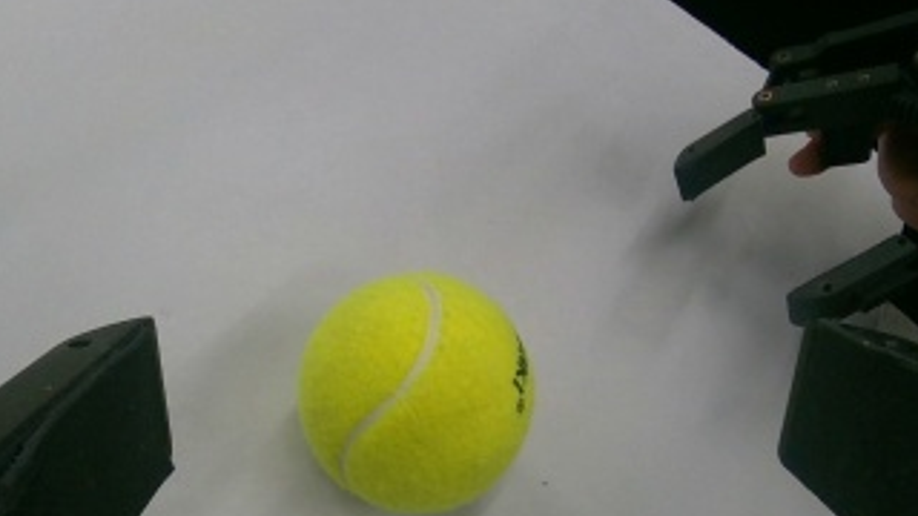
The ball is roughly 60 millimetres across.
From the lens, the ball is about 147 millimetres away.
